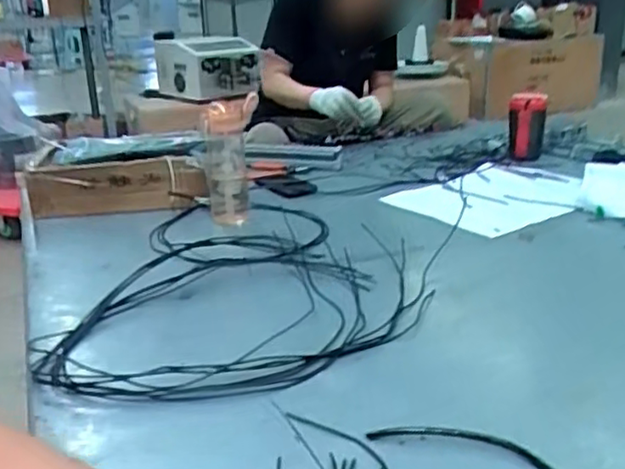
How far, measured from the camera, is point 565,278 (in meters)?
0.94

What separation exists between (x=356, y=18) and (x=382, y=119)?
1.769ft

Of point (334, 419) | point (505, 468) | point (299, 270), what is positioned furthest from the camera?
point (299, 270)

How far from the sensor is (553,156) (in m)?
1.74

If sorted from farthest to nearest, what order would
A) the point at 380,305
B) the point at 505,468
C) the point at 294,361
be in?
1. the point at 380,305
2. the point at 294,361
3. the point at 505,468

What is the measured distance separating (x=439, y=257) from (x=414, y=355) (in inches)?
11.21

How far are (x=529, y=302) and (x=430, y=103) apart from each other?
1.44 m

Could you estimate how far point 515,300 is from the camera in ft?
2.85

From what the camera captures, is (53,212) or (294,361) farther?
(53,212)

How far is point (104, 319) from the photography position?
33.95 inches

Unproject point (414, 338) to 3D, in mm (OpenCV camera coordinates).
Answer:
(126, 129, 810)

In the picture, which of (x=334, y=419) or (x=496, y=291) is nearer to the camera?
(x=334, y=419)

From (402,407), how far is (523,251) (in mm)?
479

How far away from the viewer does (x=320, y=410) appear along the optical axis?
651 mm

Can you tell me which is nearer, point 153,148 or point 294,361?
point 294,361

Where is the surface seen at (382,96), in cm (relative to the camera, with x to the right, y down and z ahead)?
(26.9, -52.9, 251.4)

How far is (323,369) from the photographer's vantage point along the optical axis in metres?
0.73

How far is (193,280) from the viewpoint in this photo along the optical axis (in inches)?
37.35

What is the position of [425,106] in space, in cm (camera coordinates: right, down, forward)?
(37.6, -42.7, 219.2)

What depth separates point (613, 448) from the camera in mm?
591

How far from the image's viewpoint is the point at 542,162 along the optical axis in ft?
5.71

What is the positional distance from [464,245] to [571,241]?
0.20 meters

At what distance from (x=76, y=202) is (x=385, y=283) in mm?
664
